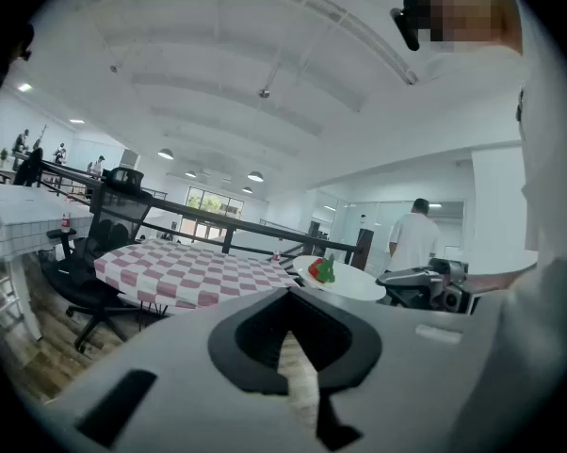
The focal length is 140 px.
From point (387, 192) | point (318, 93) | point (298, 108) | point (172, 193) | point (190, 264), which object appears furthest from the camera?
point (172, 193)

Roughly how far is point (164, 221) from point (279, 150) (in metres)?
6.36

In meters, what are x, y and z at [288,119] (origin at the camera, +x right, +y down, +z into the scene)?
(0.139, -2.896, 3.269)

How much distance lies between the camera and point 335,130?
2.92m

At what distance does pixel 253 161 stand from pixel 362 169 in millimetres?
4709

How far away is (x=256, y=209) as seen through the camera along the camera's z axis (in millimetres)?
6838

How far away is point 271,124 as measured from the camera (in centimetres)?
359.6

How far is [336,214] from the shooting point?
4973mm

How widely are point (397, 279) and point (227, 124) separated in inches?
207.21

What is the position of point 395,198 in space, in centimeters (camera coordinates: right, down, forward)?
(306.1, -75.8, 327.3)

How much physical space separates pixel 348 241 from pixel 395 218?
1.77 metres

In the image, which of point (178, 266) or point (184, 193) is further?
point (184, 193)

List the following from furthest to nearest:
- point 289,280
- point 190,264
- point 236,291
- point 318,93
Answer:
point 318,93 → point 289,280 → point 190,264 → point 236,291

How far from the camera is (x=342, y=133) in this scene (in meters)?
2.69

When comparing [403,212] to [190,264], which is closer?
[190,264]

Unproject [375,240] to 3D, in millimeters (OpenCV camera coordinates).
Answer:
(2700, 431, 3765)

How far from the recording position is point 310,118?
316.4cm

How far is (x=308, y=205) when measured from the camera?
4.31m

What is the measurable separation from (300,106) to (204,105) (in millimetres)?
2731

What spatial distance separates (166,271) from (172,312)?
0.89m

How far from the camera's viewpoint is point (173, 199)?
5.66m

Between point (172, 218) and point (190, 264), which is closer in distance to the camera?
point (190, 264)

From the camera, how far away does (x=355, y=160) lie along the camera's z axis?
2.29 metres
